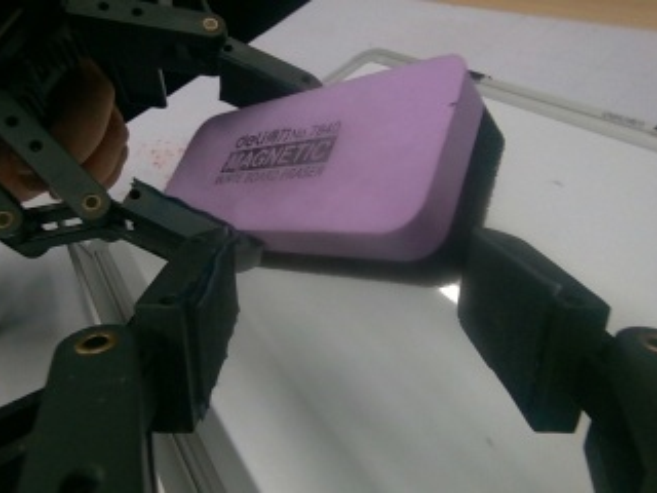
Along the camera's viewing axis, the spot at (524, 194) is 24.5 cm out.
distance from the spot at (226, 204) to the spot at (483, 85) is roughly 25.0 cm
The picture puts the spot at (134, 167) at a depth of 40.6 cm.
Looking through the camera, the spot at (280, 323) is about 23.7 cm away.
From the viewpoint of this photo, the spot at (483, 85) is 31.7 cm away.
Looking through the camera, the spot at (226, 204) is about 13.5 cm away.
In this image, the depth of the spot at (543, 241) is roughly 22.2 cm.
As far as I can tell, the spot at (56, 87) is 14.6 cm from the camera.
